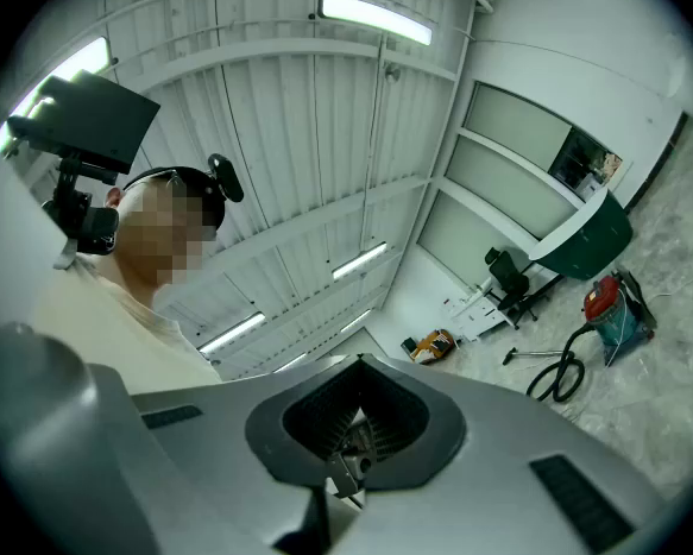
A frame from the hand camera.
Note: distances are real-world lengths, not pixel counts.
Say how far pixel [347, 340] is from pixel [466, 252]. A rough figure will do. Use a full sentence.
The segment joining pixel [347, 340] and pixel [466, 252] has a length of 4.6 m.
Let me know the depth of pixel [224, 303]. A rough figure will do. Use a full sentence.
As far as I can tell, pixel [224, 303] is 2.3 m from the camera.
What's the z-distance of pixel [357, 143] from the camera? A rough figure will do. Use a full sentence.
Pixel [357, 143] lies at roughly 1.7 m from the camera.
